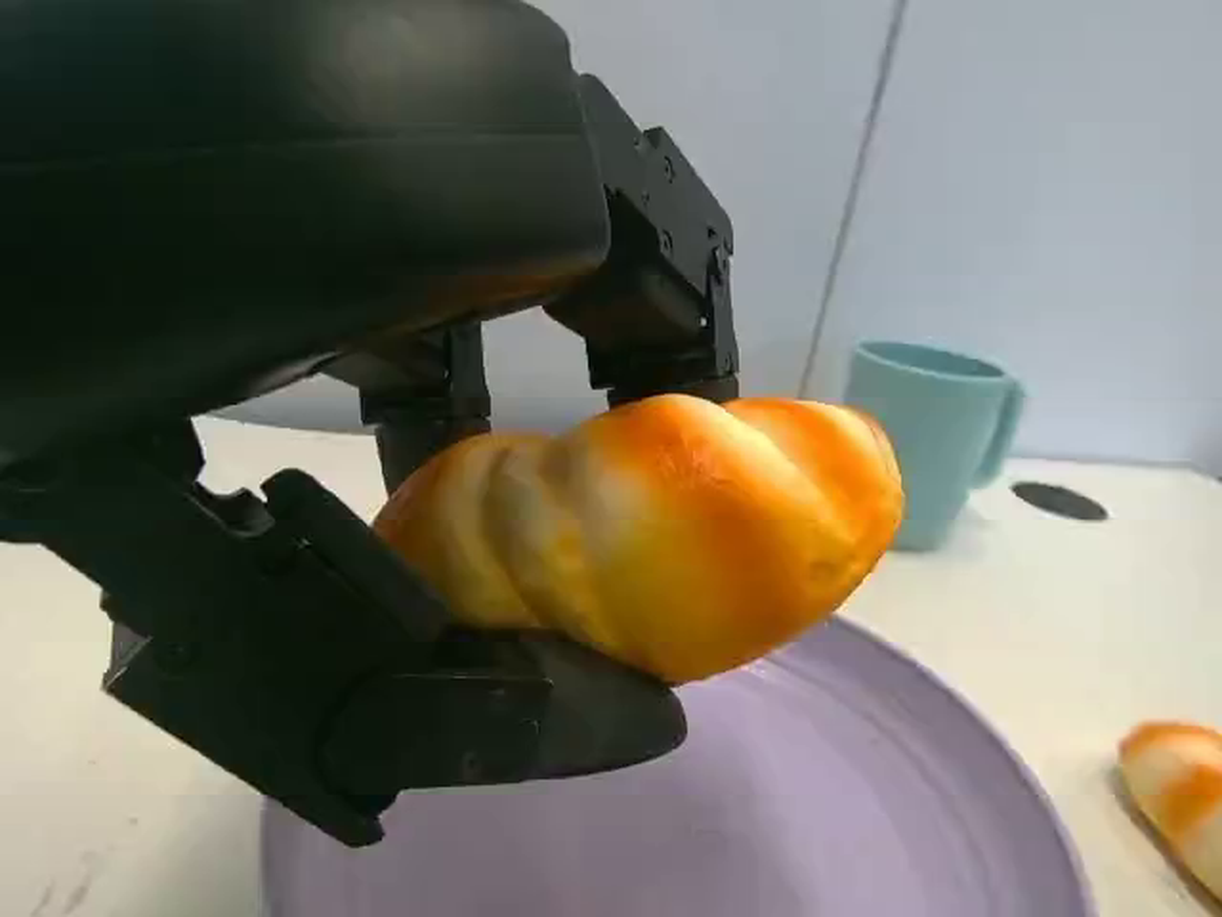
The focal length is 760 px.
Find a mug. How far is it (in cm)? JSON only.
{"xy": [934, 438], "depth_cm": 36.5}
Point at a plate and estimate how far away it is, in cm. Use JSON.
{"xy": [860, 801], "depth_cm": 22.0}
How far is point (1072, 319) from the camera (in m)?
0.513
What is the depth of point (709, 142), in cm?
42.0
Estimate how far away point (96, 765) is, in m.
0.199
